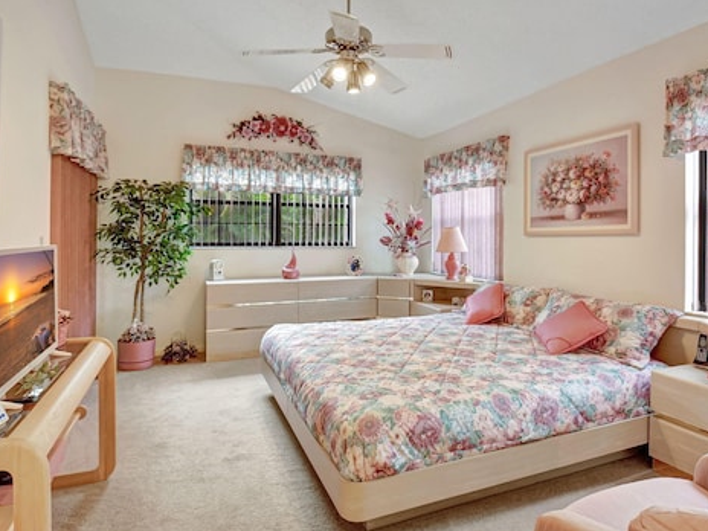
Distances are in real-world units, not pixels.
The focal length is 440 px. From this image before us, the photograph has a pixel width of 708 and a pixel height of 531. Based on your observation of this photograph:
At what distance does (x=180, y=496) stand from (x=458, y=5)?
336 cm

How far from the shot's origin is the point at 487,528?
1.98m

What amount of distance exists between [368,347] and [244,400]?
126 centimetres

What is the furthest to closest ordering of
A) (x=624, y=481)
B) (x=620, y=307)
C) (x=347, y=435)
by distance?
(x=620, y=307)
(x=624, y=481)
(x=347, y=435)

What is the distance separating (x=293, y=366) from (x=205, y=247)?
2783 mm

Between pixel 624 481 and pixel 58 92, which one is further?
pixel 58 92

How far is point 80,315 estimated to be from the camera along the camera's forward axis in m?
4.04

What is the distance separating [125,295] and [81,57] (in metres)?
2.31

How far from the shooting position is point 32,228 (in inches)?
113

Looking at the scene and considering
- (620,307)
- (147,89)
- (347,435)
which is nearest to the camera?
(347,435)

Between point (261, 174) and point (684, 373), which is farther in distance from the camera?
point (261, 174)

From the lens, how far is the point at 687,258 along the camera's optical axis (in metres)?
2.73

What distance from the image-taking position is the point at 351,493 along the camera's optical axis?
72.2 inches

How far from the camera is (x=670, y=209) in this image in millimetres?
2798

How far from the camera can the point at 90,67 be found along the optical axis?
14.4 ft

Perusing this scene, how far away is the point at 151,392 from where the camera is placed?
3841 millimetres

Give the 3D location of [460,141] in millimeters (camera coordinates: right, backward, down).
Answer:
(1235, -4988, -1442)

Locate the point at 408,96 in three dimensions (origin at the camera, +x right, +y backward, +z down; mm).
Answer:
(585, -4598, -1798)

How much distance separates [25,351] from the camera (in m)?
1.82

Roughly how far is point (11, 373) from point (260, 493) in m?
1.26

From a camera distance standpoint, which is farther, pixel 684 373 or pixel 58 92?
pixel 58 92

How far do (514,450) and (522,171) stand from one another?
9.05ft

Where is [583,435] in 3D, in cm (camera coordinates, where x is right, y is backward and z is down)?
(119, -227, 88)
